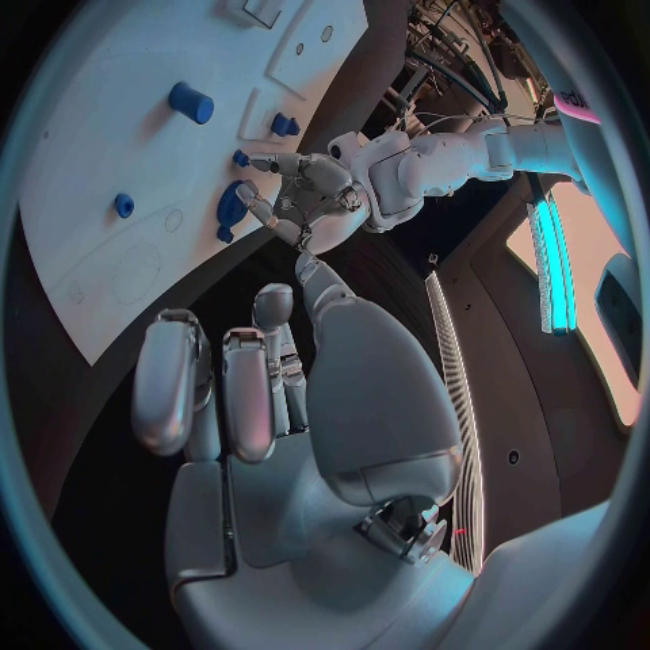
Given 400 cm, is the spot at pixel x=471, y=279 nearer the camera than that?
Yes

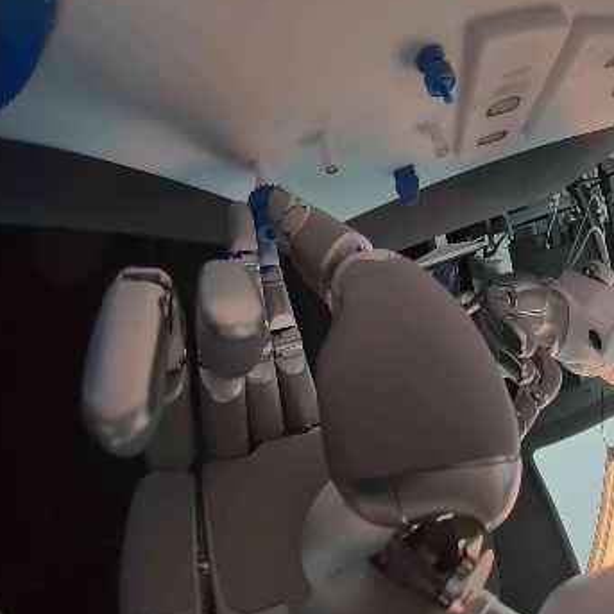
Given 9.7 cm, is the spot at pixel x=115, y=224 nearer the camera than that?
No

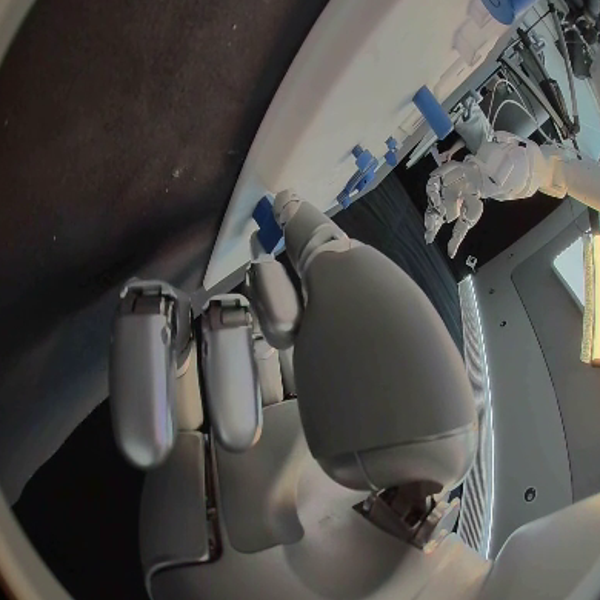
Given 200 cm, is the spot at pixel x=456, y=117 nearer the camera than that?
Yes

